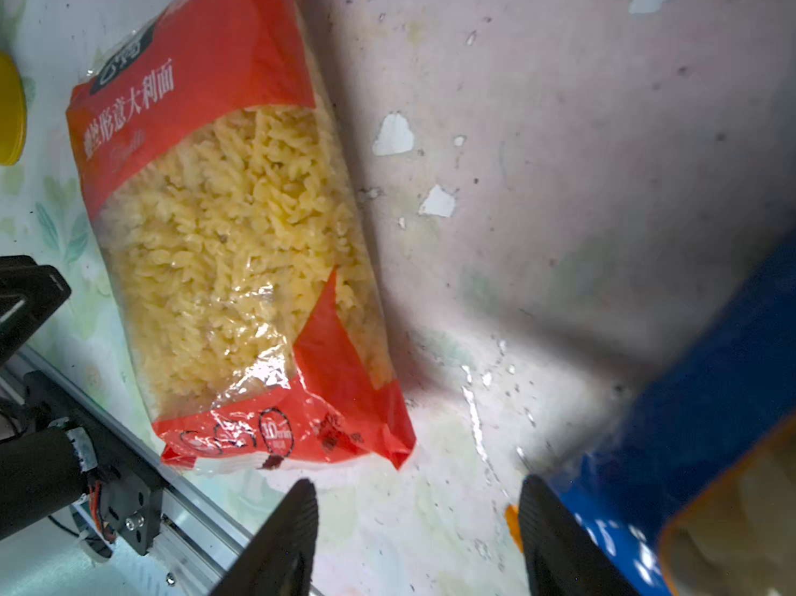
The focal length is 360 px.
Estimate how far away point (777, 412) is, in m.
0.088
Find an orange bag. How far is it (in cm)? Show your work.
Location: (219, 194)
Opposite edges: (173, 1), (282, 458)
Size in the image = √((282 - 173)² + (458 - 1)²) = 470 px
Physical size ≈ 19.4 cm
Depth = focal length · physical size / size in the image = 360 · 19.4 / 470 = 14.9 cm
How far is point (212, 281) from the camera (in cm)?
15.7
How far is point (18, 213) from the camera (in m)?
0.324
